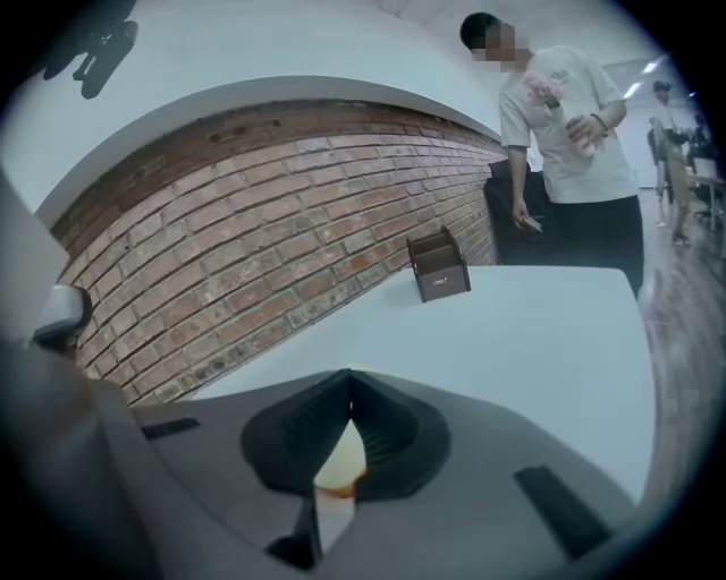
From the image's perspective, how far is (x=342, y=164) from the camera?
18.69 inches

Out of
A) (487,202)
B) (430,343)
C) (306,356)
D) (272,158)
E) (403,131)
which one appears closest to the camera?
(430,343)

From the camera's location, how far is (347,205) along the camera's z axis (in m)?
0.496

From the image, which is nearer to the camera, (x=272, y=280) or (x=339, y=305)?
(x=272, y=280)

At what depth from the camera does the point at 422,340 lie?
0.823 feet

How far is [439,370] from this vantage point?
0.189 m

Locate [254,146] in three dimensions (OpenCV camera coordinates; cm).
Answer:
(-29.2, -39.5, 34.7)

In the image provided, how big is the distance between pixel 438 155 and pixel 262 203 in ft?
2.808

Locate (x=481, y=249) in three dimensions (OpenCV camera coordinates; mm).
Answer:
(761, -246, 931)

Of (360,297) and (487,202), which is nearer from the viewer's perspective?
(360,297)

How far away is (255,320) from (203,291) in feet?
0.490

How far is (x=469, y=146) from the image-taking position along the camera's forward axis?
2.857ft

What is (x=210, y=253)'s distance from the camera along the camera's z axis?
333mm

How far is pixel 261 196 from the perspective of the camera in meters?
0.379

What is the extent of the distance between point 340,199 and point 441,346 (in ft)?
1.547

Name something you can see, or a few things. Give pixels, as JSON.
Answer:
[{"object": "bread", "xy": [339, 460]}]

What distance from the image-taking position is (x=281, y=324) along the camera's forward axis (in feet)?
1.416

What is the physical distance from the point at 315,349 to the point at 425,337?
0.229 metres
